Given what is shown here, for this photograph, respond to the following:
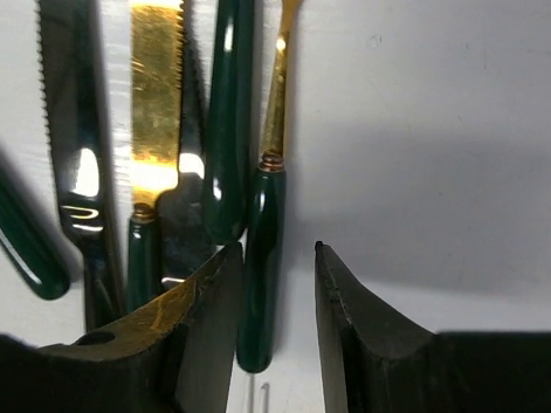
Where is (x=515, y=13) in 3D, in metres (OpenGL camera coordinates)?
(0.066, 0.053, -0.122)

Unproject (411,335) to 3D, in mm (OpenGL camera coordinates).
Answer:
(22, -21, -74)

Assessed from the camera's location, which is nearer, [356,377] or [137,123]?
[356,377]

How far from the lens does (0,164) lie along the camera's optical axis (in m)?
0.168

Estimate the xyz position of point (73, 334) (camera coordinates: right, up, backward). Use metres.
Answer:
(-0.085, -0.053, -0.196)

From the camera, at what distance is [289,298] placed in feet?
0.561

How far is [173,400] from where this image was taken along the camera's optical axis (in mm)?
66

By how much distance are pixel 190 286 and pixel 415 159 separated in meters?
0.081

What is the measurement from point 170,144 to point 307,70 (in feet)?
0.163

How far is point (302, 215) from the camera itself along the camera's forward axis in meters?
0.157

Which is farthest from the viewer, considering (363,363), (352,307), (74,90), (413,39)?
(74,90)

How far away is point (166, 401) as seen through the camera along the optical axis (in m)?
0.064

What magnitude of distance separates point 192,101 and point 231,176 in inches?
1.04

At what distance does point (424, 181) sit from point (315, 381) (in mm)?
93

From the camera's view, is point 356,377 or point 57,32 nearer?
point 356,377

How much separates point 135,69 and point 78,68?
0.76 inches

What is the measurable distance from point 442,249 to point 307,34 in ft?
0.272

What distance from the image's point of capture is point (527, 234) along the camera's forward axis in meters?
0.146

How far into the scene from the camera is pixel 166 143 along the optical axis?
5.87 inches

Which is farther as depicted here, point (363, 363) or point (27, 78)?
point (27, 78)

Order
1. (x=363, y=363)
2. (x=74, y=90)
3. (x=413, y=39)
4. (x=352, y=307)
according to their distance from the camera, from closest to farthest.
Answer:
(x=363, y=363) < (x=352, y=307) < (x=413, y=39) < (x=74, y=90)

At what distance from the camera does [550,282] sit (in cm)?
15.1

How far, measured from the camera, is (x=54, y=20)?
0.466 ft
